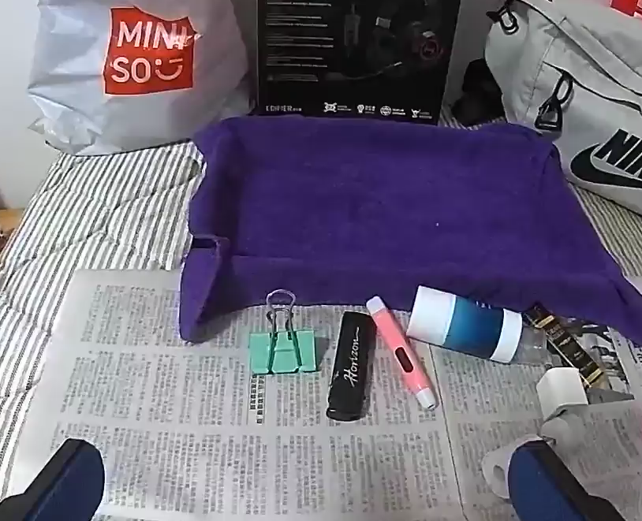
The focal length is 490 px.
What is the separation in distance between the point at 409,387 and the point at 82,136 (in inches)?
16.36

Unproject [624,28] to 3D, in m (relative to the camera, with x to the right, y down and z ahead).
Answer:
(0.319, -0.253, 0.397)

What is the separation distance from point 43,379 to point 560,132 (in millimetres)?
519

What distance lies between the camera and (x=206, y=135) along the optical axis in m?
0.46

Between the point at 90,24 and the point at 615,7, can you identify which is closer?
the point at 90,24

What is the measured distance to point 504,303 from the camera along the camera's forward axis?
0.34 meters

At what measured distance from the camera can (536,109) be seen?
0.46 m

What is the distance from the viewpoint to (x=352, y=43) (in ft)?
1.57

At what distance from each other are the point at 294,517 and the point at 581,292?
0.27m

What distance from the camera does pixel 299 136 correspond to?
18.55 inches

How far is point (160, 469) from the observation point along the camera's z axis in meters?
0.25

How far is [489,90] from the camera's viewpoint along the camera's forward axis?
566 millimetres

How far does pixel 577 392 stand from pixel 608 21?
38.5cm

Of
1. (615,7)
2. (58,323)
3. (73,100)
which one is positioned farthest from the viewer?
(615,7)

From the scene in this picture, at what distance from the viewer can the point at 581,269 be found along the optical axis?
1.224 ft

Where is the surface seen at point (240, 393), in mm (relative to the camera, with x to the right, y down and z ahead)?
(-50, 84, 294)

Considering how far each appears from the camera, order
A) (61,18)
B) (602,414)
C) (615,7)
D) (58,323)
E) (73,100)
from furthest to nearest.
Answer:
(615,7) > (73,100) > (61,18) > (58,323) > (602,414)

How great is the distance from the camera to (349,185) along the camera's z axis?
0.45 m

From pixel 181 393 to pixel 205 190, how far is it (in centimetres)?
17.0

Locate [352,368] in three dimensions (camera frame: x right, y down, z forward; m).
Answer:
(0.020, 0.068, 0.299)

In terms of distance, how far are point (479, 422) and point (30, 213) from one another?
0.44 metres

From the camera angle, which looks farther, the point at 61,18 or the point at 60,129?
the point at 60,129

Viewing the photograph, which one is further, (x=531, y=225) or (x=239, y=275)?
(x=531, y=225)
